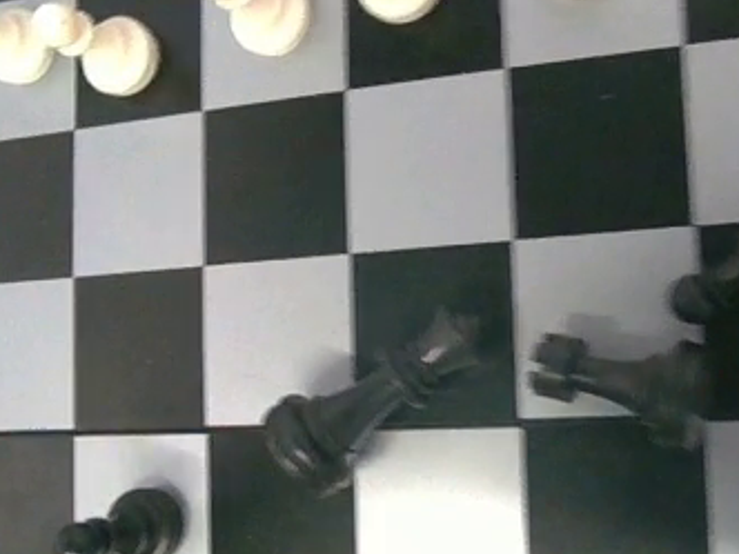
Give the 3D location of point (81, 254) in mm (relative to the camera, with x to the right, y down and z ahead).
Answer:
(-59, -4, 191)

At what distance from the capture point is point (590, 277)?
14.7 centimetres

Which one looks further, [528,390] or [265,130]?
[265,130]

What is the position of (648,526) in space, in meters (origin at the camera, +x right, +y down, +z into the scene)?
(0.046, 0.042, 0.139)

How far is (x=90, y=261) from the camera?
18.9 centimetres

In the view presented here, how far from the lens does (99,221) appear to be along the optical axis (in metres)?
0.190

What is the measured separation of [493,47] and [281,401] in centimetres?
7.4

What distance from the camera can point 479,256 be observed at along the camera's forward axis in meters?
0.156

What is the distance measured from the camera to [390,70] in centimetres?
16.7

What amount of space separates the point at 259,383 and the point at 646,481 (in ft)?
0.245

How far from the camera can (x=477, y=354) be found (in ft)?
0.484

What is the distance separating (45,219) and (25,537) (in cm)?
6.7

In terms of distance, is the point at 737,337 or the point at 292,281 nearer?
the point at 737,337

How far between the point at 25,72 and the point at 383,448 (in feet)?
0.371

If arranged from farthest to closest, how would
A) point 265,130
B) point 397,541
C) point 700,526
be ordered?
point 265,130 → point 397,541 → point 700,526

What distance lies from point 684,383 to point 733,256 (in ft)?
0.072

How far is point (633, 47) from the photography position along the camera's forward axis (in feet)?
0.489

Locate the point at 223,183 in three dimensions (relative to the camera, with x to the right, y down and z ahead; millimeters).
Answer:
(-28, -18, 178)

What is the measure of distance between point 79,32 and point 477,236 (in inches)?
3.32

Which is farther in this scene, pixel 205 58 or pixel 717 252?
pixel 205 58

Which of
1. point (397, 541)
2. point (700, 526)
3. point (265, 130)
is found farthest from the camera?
point (265, 130)

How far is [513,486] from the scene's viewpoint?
0.149 meters

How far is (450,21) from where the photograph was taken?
0.163 m
